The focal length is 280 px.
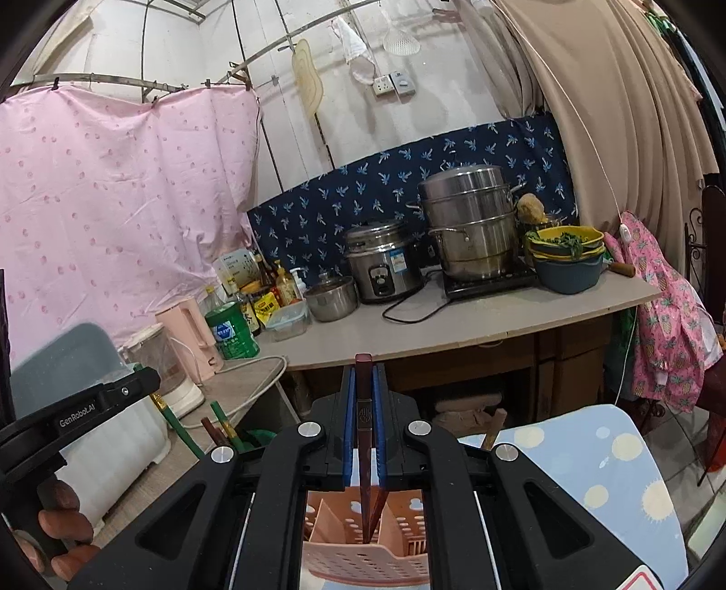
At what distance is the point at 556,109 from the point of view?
65.3 cm

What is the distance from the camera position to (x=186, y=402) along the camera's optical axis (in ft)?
1.850

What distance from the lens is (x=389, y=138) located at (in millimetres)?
1067

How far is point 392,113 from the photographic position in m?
1.020

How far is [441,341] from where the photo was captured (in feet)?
2.038

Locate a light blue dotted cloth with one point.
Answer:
[590, 463]

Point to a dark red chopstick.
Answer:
(364, 454)

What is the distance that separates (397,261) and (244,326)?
532 millimetres

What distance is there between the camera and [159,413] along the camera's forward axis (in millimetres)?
430

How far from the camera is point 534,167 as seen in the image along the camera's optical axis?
831mm

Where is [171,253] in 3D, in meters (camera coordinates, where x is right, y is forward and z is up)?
(-0.676, 0.804, 0.179)

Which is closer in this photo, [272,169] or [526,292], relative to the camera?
[526,292]

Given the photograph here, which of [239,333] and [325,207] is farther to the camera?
[325,207]

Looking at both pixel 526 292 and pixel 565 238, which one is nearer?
pixel 565 238

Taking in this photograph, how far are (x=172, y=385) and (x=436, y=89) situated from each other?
1448mm

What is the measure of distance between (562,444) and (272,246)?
1325 mm

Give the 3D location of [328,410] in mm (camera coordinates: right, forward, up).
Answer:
(-12, 91, -36)

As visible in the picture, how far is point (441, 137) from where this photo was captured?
92.3 cm

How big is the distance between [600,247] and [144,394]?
0.877m
